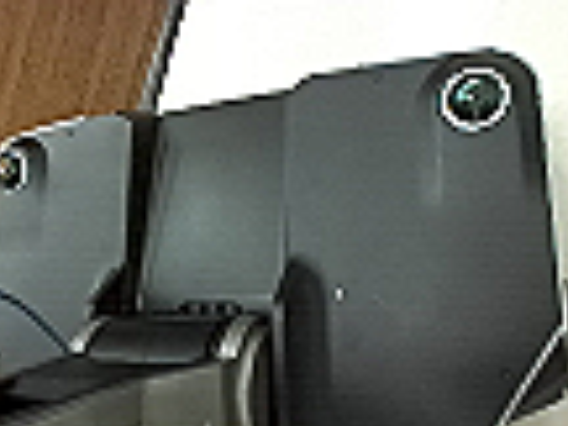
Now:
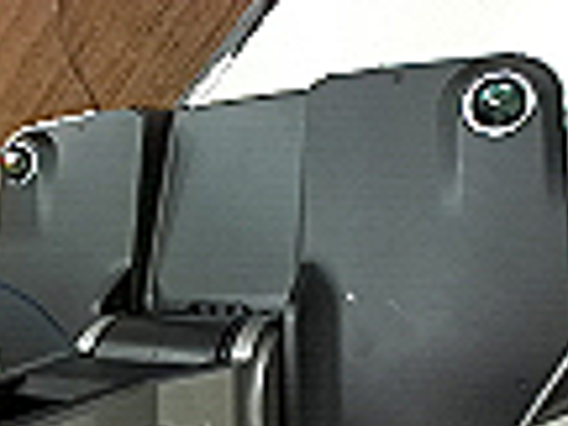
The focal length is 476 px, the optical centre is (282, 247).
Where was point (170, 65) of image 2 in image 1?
hidden
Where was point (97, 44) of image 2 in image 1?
hidden
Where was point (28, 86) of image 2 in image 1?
out of view
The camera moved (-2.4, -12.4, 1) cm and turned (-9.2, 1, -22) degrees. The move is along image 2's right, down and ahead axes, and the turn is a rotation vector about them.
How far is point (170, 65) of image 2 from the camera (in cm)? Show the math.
In image 1: hidden, so can't triangulate
Depth ≈ 82.5 cm
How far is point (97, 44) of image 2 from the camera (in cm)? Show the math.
In image 1: hidden, so can't triangulate
Depth ≈ 88.8 cm
